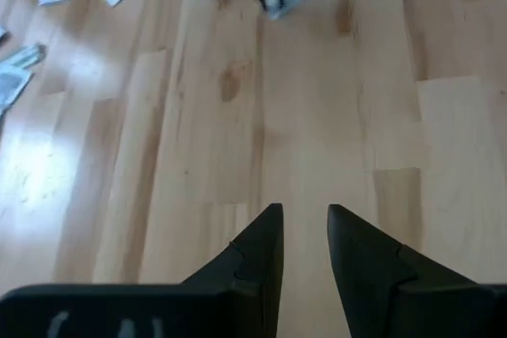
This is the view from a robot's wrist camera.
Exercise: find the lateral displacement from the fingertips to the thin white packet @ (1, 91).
Left by 341 millimetres
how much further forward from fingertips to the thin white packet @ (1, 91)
~278 millimetres
